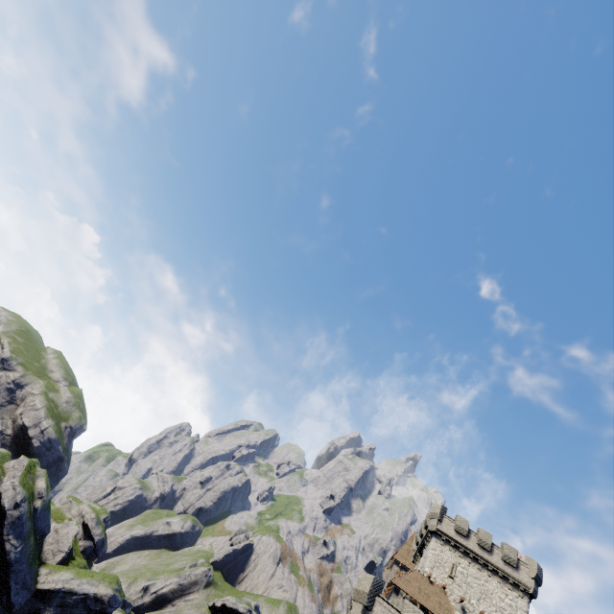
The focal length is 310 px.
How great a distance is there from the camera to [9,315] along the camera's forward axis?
253ft

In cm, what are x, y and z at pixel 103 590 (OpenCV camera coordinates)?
(-2779, 3864, 4184)

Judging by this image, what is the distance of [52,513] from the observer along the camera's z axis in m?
50.1

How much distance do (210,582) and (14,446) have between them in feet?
158

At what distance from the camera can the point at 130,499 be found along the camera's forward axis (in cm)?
7944

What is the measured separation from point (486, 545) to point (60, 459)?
7617cm

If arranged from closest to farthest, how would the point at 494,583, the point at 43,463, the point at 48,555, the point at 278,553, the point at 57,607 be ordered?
1. the point at 494,583
2. the point at 57,607
3. the point at 48,555
4. the point at 43,463
5. the point at 278,553

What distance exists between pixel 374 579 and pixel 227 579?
70812 millimetres

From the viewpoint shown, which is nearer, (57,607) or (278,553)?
(57,607)

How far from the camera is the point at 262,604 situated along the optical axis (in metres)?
64.1

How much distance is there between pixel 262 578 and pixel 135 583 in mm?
30545

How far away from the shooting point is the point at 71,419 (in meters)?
67.1

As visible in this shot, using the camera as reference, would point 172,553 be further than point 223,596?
Yes

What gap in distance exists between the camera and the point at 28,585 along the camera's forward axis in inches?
1508

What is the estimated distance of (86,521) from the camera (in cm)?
5031

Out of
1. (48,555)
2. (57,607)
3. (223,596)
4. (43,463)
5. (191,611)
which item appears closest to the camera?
(57,607)

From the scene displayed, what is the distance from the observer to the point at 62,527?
152ft

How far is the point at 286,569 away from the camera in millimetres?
77688

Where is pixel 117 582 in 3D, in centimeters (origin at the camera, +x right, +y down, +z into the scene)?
(-2721, 3962, 4409)

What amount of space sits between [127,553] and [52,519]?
35547mm

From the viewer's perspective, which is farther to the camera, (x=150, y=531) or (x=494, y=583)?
(x=150, y=531)

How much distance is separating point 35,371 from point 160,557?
51278mm

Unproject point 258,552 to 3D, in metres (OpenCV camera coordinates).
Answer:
(-12.43, 62.88, 78.75)
